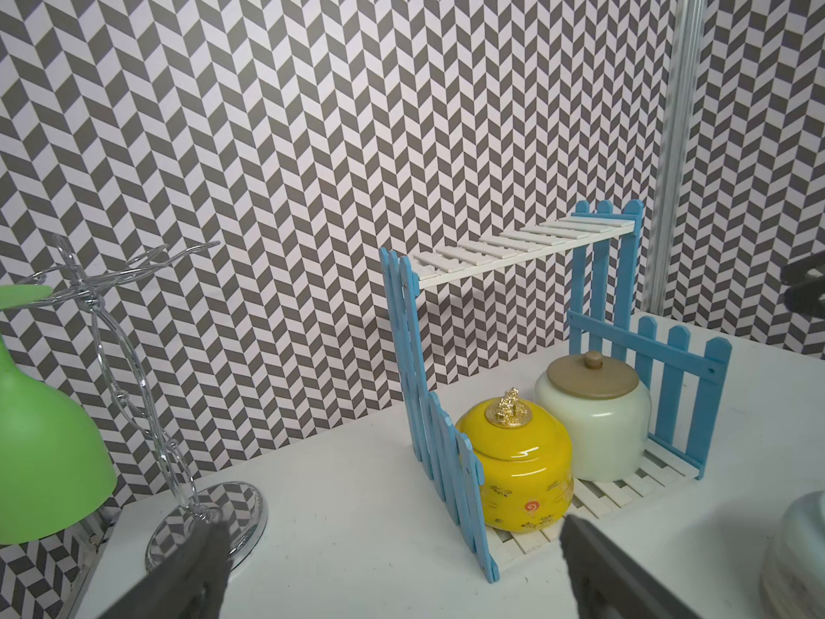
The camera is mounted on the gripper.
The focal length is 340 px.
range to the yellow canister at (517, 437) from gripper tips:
0.31 m
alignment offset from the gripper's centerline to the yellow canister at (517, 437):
right: 0.15 m, down: 0.17 m
